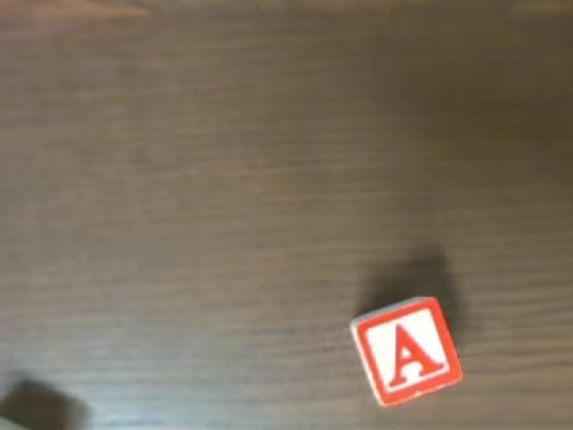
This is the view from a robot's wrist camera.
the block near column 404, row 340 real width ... 0.03 metres
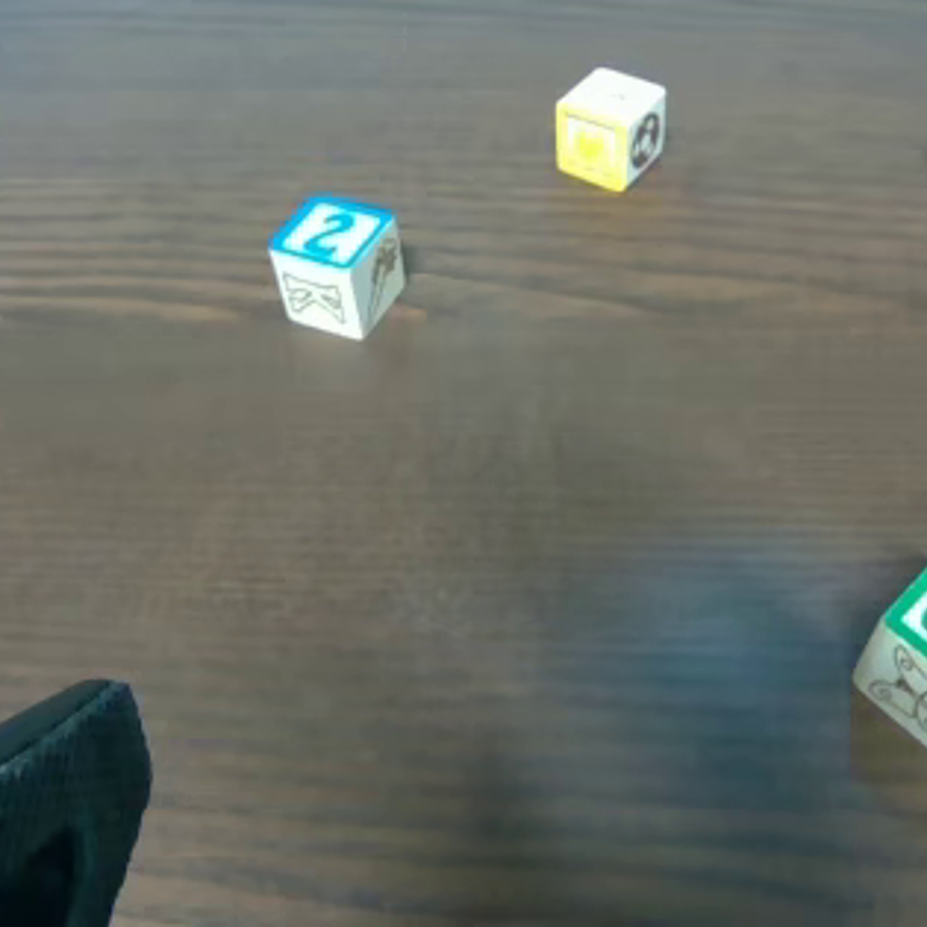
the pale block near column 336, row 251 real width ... 0.04 metres
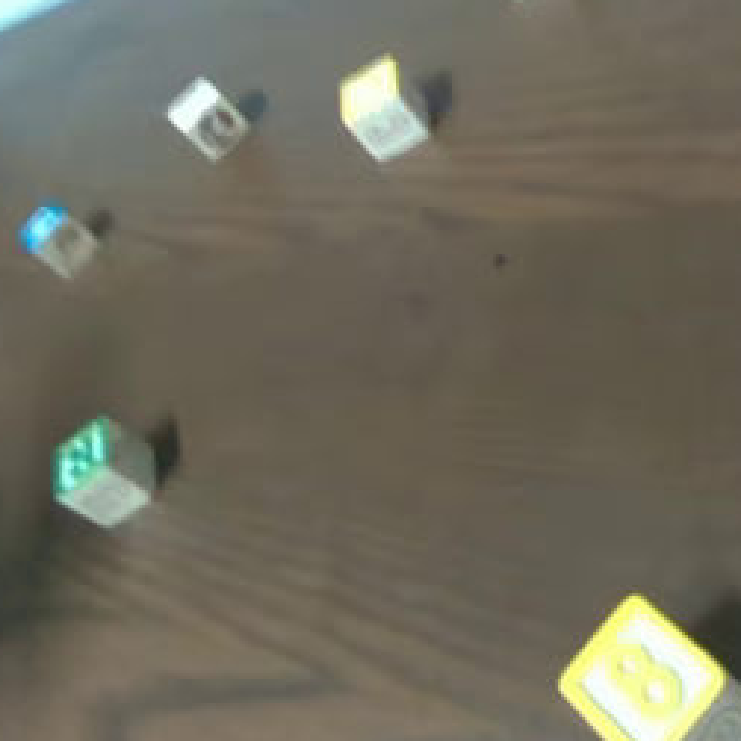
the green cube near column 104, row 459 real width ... 0.04 metres
